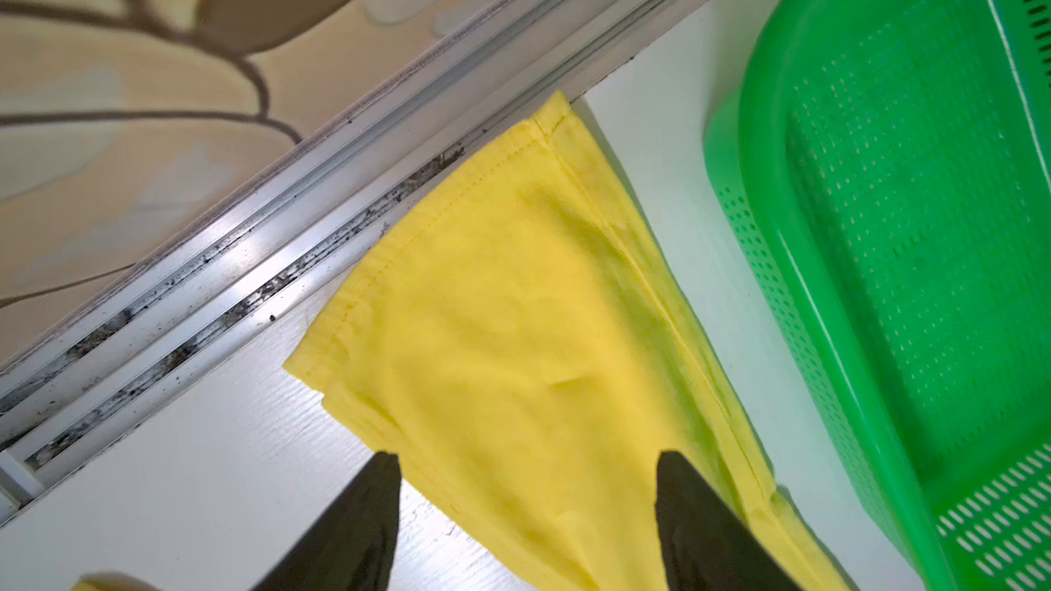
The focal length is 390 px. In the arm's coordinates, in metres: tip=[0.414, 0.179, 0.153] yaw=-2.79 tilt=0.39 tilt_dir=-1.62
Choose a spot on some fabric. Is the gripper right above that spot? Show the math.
Fabric: at (505, 348)
Going straight down, the gripper lands at: (487, 315)
Gap right in the picture ≈ 0.010 m
Gap up in the picture ≈ -0.019 m
Picture right, in the arm's axes = (cos(yaw), sin(yaw)) = (cos(-2.79), sin(-2.79)) = (-0.939, -0.344)
Picture up, in the arm's axes = (-sin(yaw), cos(yaw)) = (0.344, -0.939)
Move = gap right · picture right + gap up · picture up = 0.010 · (-0.939, -0.344) + (-0.019) · (0.344, -0.939) = (-0.016, 0.014) m
Target = tip + move = (0.414, 0.179) + (-0.016, 0.014) = (0.398, 0.193) m
Length of the move = √((-0.016)² + 0.014²) = 0.021 m
Lined up (within 0.02 m)? 0.021 ≥ 0.02, so no
